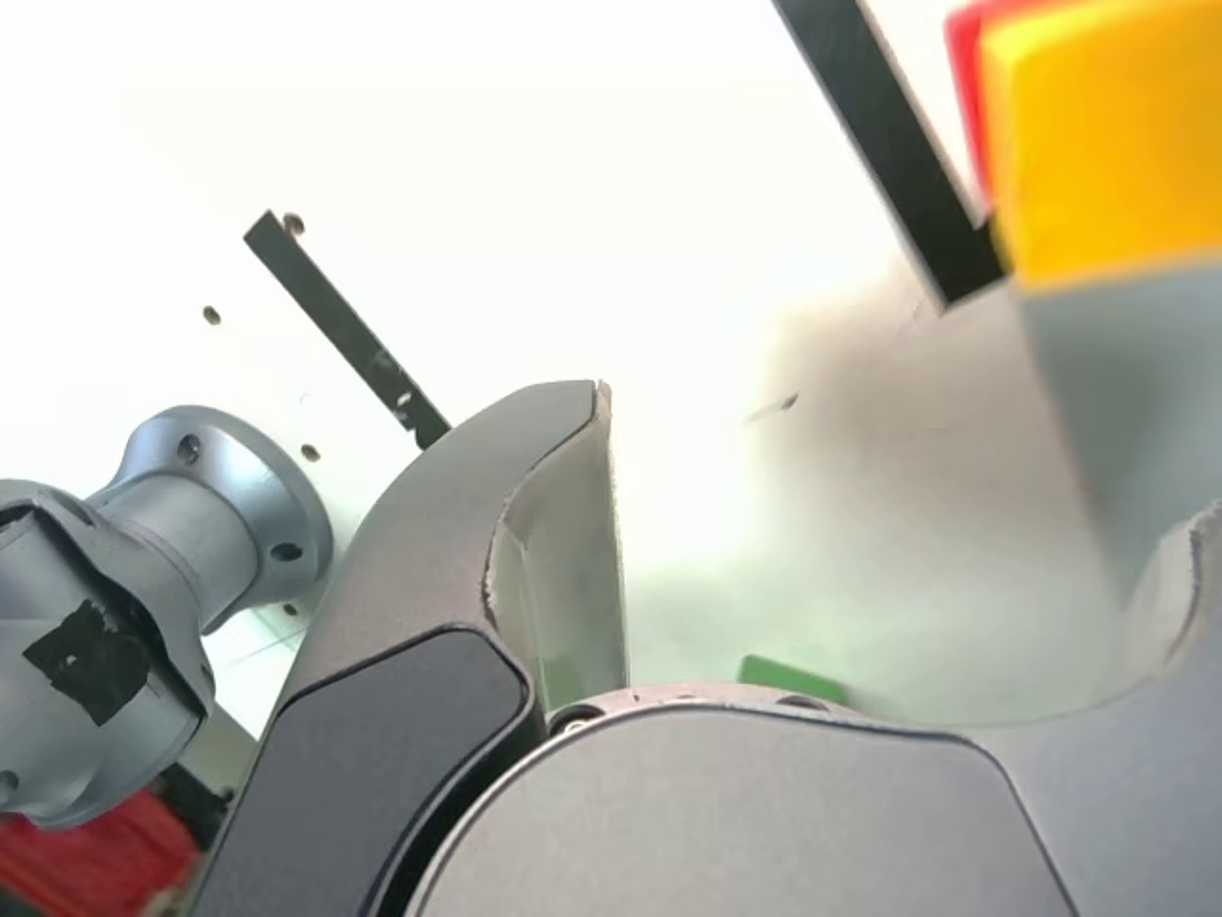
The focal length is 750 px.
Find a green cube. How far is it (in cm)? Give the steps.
Location: (785, 673)
Endpoints: (739, 666), (851, 692)
Size in the image = √((851 - 739)² + (692 - 666)²) = 115 px
Physical size ≈ 4.5 cm
Distance from the camera = focal length × physical size / size in the image = 750 × 4.5 / 115 = 29.3 cm
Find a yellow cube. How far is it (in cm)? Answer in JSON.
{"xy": [1119, 127], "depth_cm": 11.3}
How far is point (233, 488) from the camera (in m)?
0.321
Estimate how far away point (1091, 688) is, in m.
0.259
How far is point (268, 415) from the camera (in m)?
0.317
